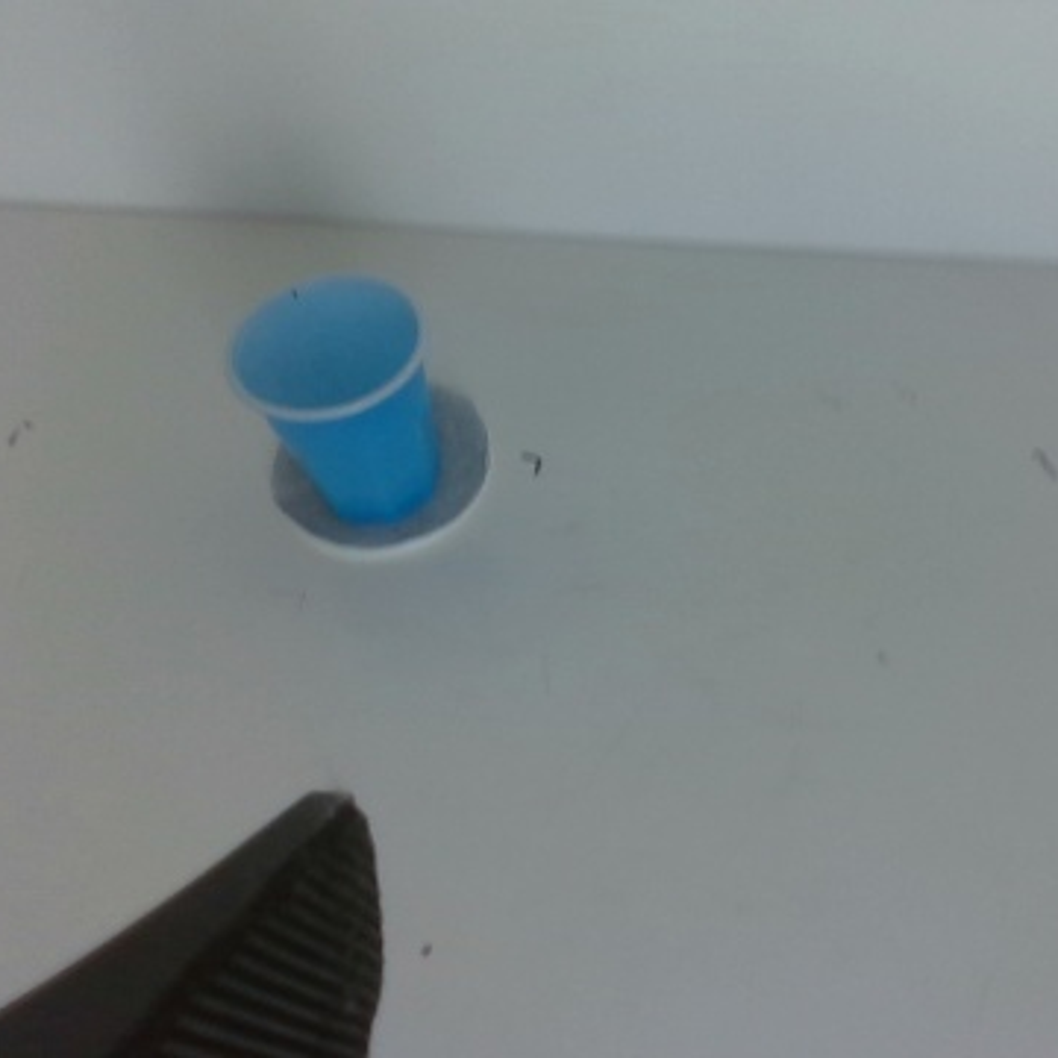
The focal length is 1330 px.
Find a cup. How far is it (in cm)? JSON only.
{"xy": [324, 348], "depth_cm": 47.5}
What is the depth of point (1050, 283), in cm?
62.3
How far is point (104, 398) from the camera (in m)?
0.573
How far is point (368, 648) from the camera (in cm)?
50.0
